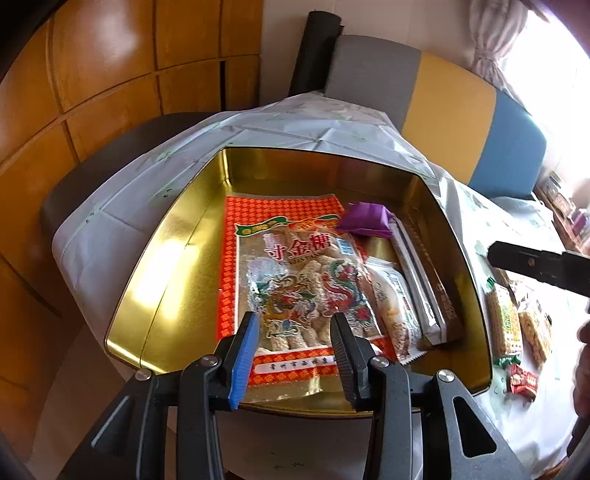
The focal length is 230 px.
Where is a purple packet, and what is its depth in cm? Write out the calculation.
Position in the image: (365, 222)
Endpoints: (342, 215), (389, 223)
Apparent size = √((389 − 342)² + (223 − 215)²) = 48 px
Real size ≈ 4.9 cm
Distance from the camera = focal length × real size ÷ apparent size = 230 × 4.9 ÷ 48 = 23.5 cm
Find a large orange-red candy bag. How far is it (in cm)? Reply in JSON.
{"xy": [295, 266], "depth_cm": 20.4}
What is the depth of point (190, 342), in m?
0.162
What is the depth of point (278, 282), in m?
0.195
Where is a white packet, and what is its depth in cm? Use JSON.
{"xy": [395, 299], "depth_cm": 16.5}
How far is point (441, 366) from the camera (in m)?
0.152
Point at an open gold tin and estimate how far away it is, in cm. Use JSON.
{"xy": [166, 259], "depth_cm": 18.6}
